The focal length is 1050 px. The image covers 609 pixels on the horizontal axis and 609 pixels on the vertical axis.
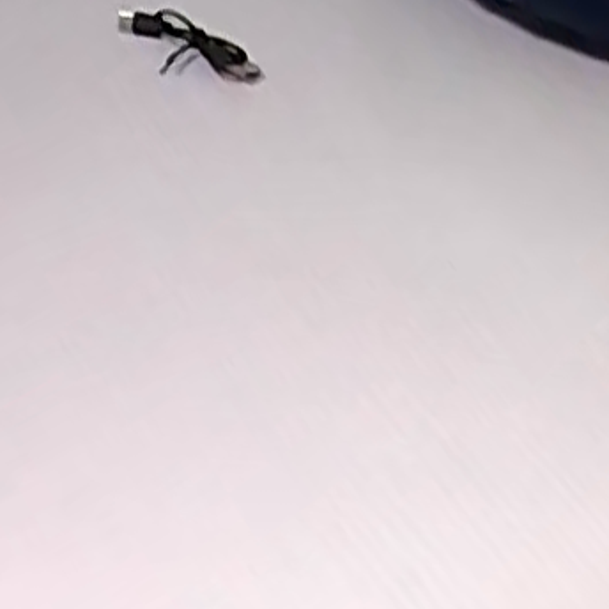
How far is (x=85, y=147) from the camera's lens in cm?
71.4

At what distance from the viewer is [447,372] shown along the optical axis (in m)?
0.928

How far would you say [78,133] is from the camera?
70.1 centimetres

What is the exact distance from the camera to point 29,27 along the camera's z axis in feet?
1.920

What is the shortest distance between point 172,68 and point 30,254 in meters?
0.363

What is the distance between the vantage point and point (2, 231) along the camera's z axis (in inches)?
30.07

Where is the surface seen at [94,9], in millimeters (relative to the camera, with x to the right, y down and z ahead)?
(-120, -168, 610)

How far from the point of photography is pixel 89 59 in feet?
2.126

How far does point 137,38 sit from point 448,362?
0.502m

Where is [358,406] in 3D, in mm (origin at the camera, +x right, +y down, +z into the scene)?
(49, 93, 949)

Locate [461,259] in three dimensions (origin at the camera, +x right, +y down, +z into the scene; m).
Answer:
(0.116, -0.033, 0.787)

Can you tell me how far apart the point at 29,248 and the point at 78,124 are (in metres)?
0.138

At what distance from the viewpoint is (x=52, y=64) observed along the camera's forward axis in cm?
63.2

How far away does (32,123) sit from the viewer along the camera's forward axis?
66.3 cm

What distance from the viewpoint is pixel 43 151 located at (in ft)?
2.280
